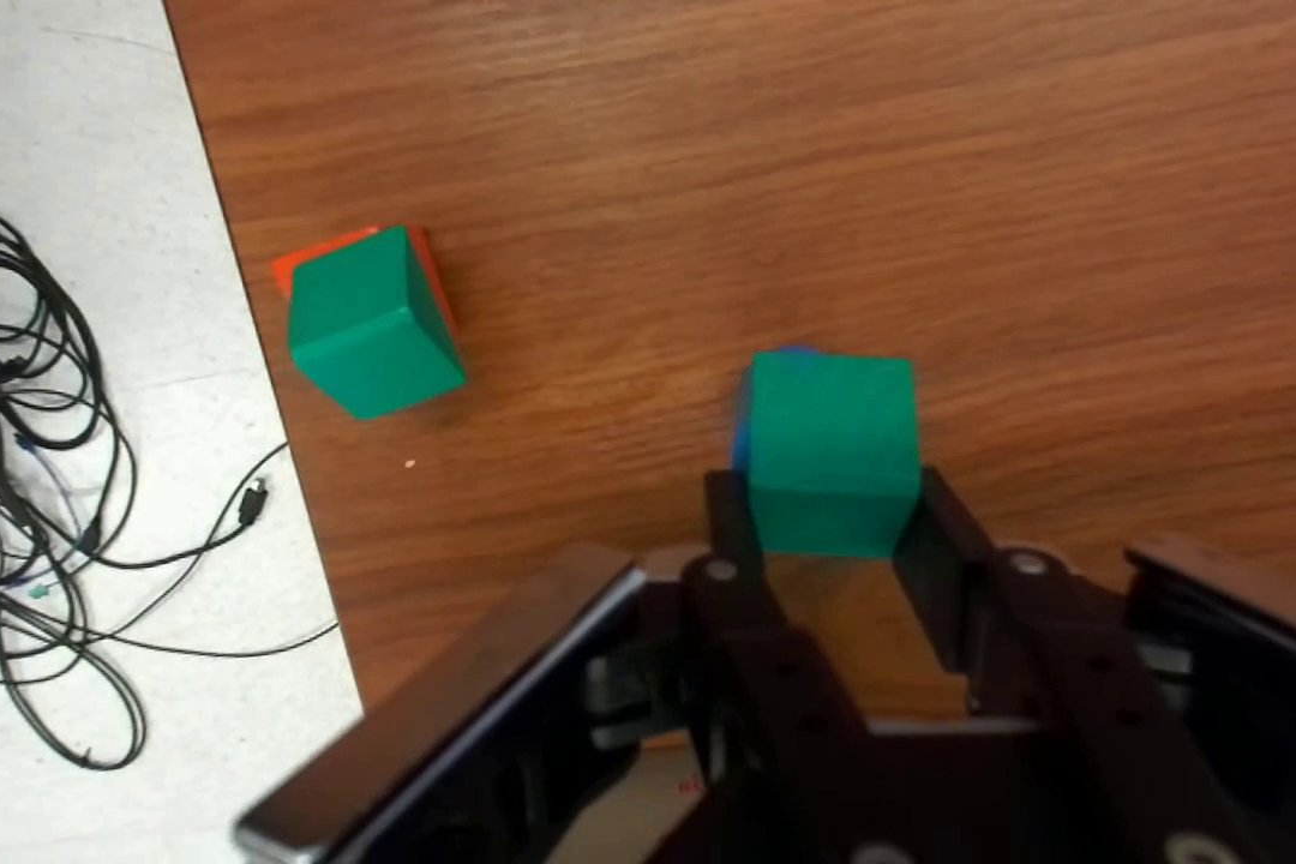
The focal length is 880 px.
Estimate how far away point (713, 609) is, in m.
0.116
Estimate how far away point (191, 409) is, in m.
1.109
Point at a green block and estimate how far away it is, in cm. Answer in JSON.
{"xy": [834, 419], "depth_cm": 17.0}
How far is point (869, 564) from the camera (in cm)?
26.0
